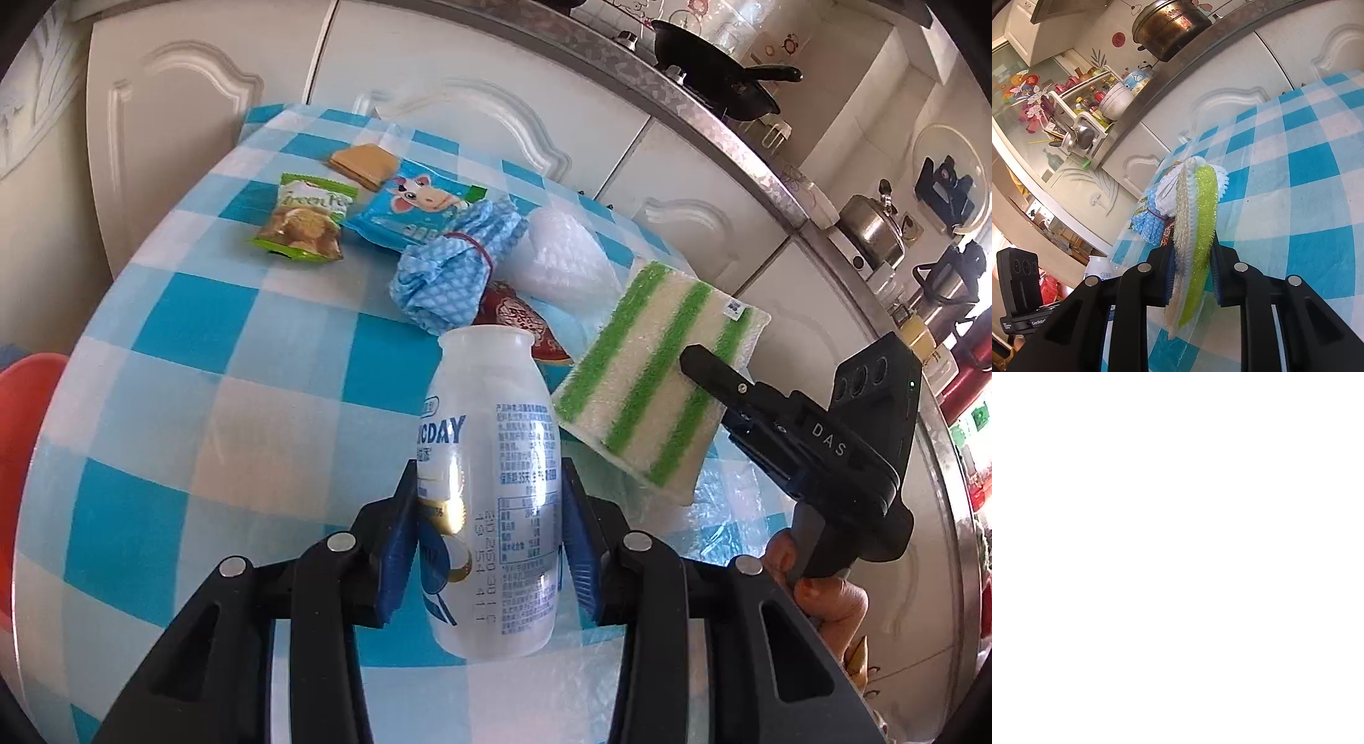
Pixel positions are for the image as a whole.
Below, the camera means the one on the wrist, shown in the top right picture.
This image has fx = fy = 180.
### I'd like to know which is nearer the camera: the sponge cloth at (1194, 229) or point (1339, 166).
The sponge cloth at (1194, 229).

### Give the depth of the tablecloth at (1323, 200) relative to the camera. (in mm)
114 millimeters.

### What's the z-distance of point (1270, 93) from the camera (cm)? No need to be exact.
32 centimeters.

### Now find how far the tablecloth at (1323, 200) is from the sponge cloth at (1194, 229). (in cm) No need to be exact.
12 centimeters.

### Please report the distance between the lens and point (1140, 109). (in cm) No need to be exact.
46 centimeters.

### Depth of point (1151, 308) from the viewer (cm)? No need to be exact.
17 centimeters.

